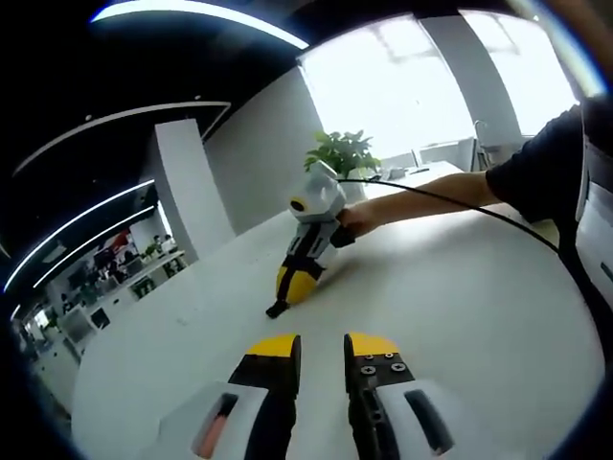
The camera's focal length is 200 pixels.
sensor-to-point at x=449, y=127 distance ... 1.80 m.
sensor-to-point at x=205, y=180 distance ... 3.24 m.
sensor-to-point at x=304, y=130 distance ... 2.80 m.
sensor-to-point at x=364, y=105 distance ... 2.24 m.
sensor-to-point at x=156, y=148 distance ... 2.47 m.
